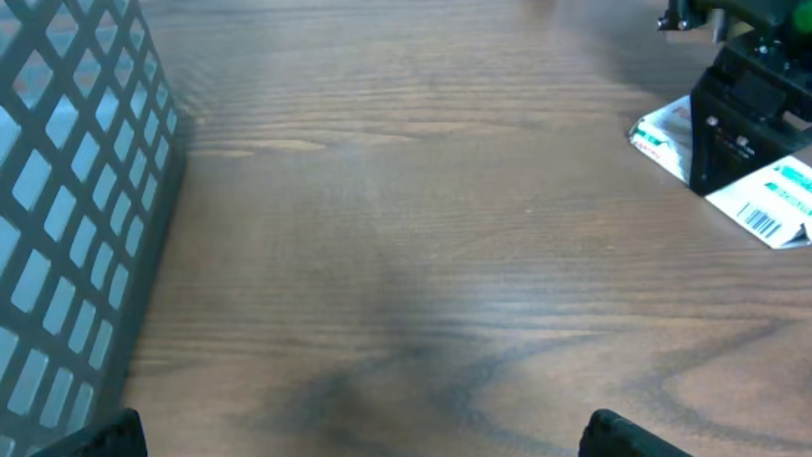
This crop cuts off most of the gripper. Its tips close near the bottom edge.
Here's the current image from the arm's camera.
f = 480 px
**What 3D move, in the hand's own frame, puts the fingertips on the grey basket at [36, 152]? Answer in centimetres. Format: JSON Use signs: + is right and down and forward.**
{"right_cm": -14, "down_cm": -3, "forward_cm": 13}

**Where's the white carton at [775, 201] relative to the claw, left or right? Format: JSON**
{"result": "right"}

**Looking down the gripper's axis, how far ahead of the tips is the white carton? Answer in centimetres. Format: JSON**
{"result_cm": 23}

